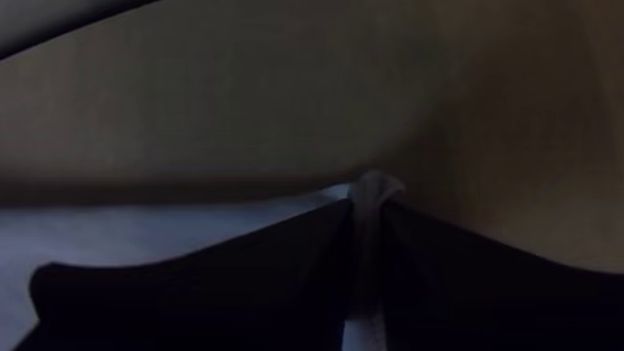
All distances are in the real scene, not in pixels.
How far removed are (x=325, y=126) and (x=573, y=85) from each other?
0.070m

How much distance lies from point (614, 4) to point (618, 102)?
31 millimetres

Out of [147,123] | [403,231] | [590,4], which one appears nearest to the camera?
[403,231]

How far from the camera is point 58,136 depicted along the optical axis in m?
0.151

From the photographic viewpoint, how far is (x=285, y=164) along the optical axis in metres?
0.126

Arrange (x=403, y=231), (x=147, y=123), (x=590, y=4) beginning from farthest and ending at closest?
(x=147, y=123)
(x=590, y=4)
(x=403, y=231)

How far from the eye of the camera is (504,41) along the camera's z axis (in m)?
0.112

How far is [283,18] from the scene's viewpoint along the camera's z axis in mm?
131

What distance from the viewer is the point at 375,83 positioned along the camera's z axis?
0.121 m

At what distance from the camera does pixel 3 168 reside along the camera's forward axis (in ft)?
0.524

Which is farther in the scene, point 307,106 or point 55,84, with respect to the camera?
point 55,84

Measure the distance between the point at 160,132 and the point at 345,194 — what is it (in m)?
0.063

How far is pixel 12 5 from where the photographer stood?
159 mm

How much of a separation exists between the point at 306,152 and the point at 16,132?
0.128m

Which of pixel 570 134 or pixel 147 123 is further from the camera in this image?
pixel 147 123

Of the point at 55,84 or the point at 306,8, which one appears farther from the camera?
the point at 55,84

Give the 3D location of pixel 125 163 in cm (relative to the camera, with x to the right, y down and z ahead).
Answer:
(-6.2, -0.2, 14.1)

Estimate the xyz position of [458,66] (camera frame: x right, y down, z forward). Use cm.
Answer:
(4.0, -2.9, 11.5)

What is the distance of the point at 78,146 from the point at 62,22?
6.5 cm

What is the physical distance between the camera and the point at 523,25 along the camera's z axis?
111mm

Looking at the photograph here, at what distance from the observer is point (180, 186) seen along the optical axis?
13.4cm

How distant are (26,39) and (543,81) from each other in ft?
0.707

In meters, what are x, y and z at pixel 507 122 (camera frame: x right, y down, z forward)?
(0.052, -0.013, 0.111)
